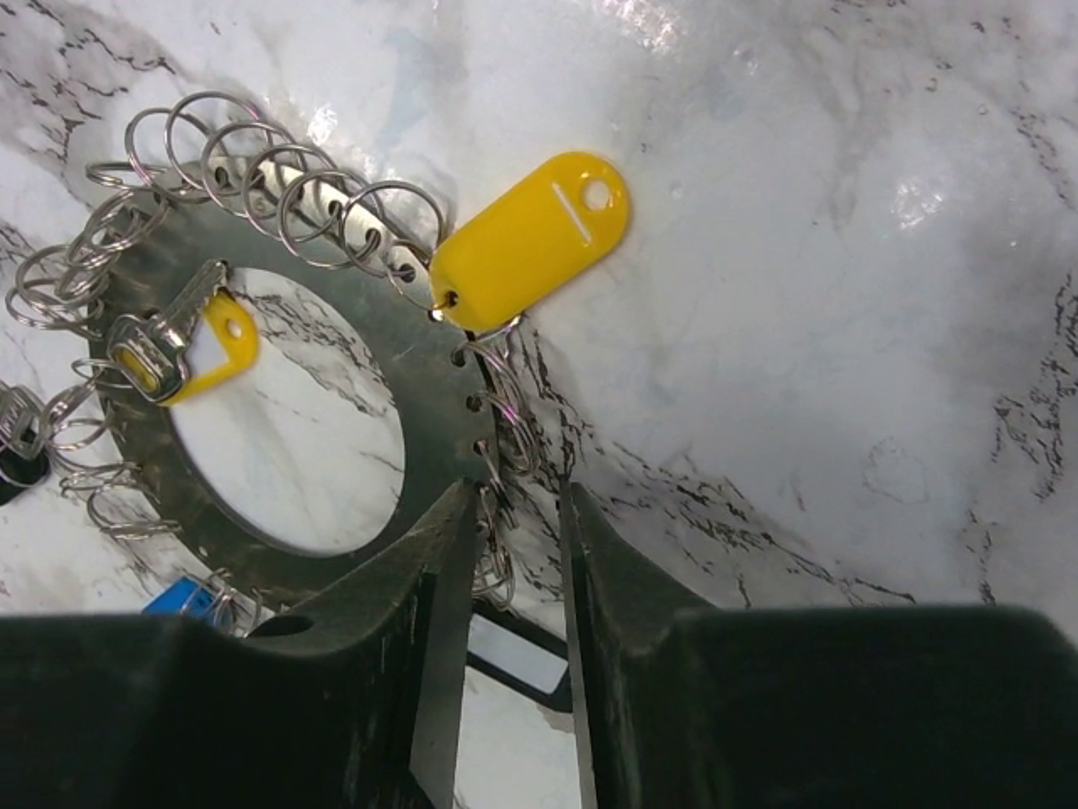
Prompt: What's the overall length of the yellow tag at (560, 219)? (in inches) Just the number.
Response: 1.9

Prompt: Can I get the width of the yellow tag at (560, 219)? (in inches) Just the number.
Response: 0.9

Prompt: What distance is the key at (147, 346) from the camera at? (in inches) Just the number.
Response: 7.4

